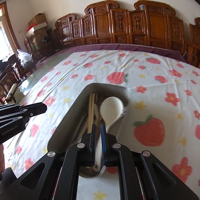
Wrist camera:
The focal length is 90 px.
Estimate the extra distance from the camera to point (x=66, y=147) compared with point (x=49, y=171). A rough figure will do.

153 millimetres.

Report the point-to-point distance between the rectangular grey metal tray at pixel (x=61, y=130) and point (x=49, y=171). A rough figure will do.

154 millimetres.

is the camera less than 140 millimetres away from point (x=105, y=94)

No.

Looking at this photo, what's the depth of point (x=117, y=41)? A rough figure will do.

1046 millimetres.

Tell me the distance between the camera and the rectangular grey metal tray at pixel (x=61, y=130). A rough figure will do.

189 millimetres.

Relative to the camera, is point (x=127, y=170) nearer than point (x=135, y=106)?

Yes.

